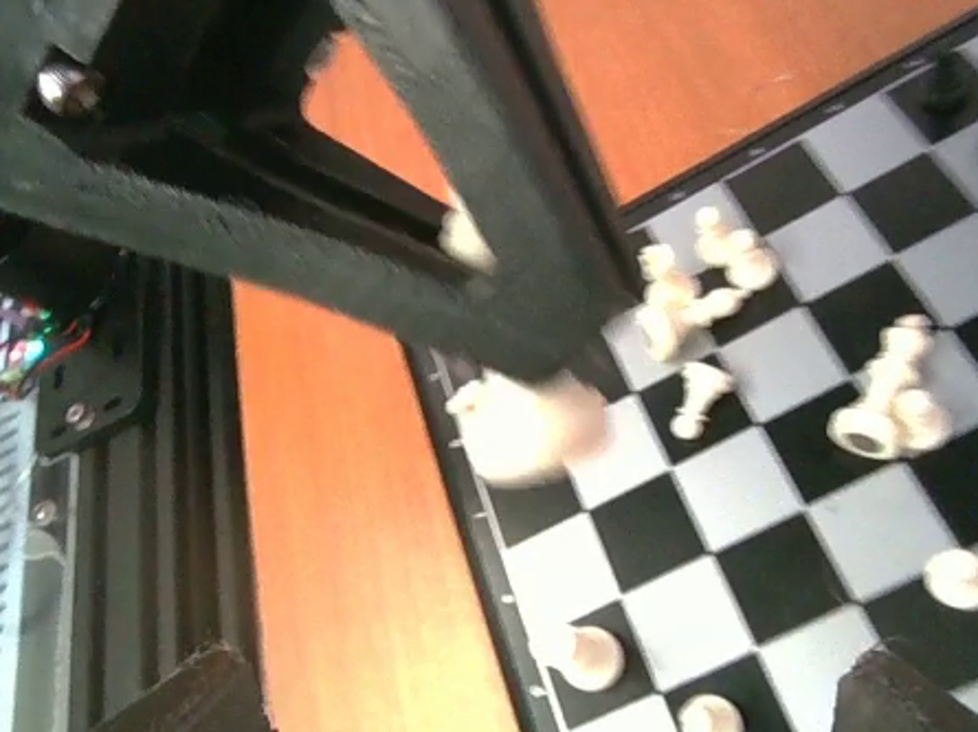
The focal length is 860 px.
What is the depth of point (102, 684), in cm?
36.3
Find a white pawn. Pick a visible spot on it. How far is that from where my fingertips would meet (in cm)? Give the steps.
Where the fingertips would meet: at (546, 699), depth ≈ 9.5 cm
White pawn: at (704, 383), depth ≈ 27.8 cm
Ahead = object depth - fingertip depth = 27.8 - 9.5 = 18.3 cm
Right of the fingertips ≈ 5.3 cm
Down from the fingertips ≈ -3.7 cm
Distance = sqrt(ahead^2 + right^2 + down^2) = sqrt(18.3^2 + 5.3^2 + (-3.7)^2) = 19.4 cm
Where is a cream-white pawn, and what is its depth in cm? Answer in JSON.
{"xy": [519, 429], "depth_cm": 10.7}
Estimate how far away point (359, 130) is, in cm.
44.3
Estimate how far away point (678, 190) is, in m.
0.331
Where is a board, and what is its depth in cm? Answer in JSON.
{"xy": [748, 555], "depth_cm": 26.2}
